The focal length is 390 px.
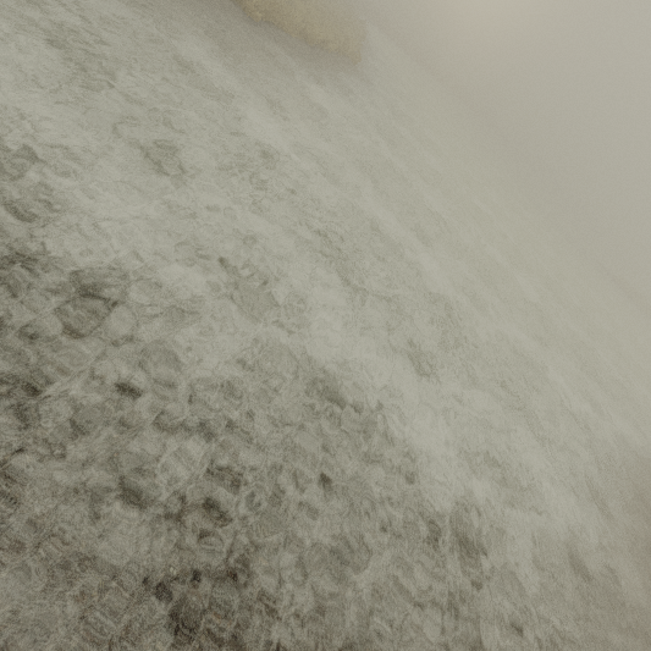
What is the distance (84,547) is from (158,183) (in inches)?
169

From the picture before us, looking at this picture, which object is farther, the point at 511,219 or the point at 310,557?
the point at 511,219

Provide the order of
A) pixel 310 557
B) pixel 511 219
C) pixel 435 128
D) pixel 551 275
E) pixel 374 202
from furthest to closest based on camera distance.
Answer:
pixel 435 128, pixel 511 219, pixel 551 275, pixel 374 202, pixel 310 557

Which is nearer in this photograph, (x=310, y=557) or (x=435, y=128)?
(x=310, y=557)

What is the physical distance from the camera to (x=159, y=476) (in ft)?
10.8

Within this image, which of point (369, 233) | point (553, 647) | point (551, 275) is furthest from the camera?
point (551, 275)

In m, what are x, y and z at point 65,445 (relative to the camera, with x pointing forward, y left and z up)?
(3.00, 1.95, -0.89)

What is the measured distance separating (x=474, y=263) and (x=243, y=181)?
8663mm

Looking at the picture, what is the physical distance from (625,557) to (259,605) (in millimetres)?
7639

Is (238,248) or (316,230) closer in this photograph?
(238,248)

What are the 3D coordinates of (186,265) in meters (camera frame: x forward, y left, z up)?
(4.74, 1.69, 0.74)

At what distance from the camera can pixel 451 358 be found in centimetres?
770

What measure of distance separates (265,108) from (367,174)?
10.8 ft

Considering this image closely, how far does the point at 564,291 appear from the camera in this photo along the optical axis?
19.8 metres

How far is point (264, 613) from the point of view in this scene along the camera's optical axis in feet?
10.5

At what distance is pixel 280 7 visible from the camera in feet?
45.2

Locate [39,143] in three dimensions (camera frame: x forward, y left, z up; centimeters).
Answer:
(439, 325, 208)

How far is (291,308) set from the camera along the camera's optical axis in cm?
551

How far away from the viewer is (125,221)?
4.53 m

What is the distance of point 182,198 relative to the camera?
538 cm

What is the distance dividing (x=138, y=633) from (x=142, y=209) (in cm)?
419

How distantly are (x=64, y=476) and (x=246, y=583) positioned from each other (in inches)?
63.8

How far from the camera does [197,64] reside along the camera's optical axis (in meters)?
7.97
